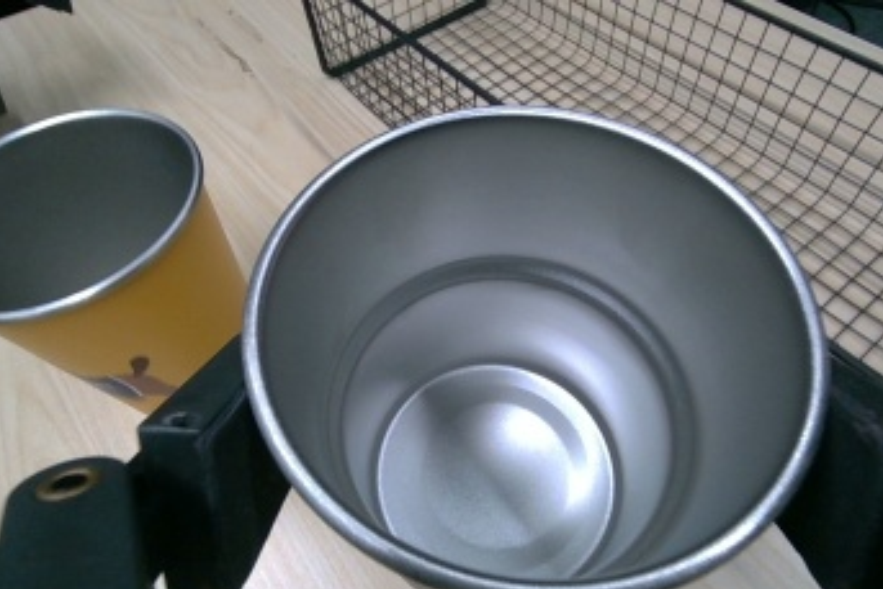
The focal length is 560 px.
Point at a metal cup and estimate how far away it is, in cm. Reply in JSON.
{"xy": [536, 340], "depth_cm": 12.3}
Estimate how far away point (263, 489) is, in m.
0.078
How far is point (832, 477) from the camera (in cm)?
7.0
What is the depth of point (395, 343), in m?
0.114
